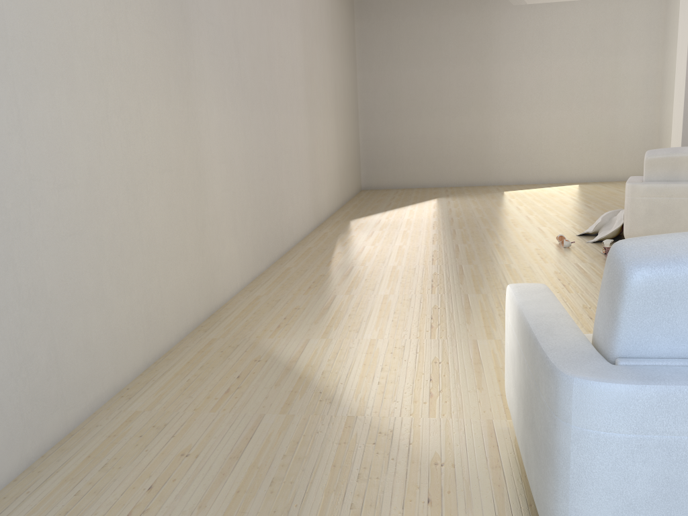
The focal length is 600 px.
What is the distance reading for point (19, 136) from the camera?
6.85ft

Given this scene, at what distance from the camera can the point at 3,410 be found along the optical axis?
199 centimetres

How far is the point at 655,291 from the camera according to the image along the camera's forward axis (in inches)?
49.0

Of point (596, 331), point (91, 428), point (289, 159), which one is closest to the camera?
point (596, 331)

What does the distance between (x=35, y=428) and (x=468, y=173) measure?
10052 mm

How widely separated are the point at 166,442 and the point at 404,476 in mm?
909

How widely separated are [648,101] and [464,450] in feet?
34.3

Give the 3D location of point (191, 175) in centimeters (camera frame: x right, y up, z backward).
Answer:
(-91, 49, -354)

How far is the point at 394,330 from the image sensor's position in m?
3.36

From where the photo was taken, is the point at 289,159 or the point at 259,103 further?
the point at 289,159

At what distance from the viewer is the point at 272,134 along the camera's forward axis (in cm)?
533

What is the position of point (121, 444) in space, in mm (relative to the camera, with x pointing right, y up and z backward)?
(-831, -698, -2230)

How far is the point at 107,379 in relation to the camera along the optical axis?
8.58 ft

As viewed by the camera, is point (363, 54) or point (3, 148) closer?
point (3, 148)

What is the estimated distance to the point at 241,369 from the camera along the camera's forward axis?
290 centimetres

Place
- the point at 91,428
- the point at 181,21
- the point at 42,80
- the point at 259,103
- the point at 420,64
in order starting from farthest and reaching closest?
1. the point at 420,64
2. the point at 259,103
3. the point at 181,21
4. the point at 91,428
5. the point at 42,80

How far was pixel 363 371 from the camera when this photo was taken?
2803 millimetres

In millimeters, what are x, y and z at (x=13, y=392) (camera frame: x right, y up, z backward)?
(-1129, -460, -2033)

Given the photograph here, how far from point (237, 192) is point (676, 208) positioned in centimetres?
350

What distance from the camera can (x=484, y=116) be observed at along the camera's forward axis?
11053 mm

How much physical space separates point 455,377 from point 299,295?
5.64 ft

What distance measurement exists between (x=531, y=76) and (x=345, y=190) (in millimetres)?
4195

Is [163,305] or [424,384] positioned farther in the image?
[163,305]
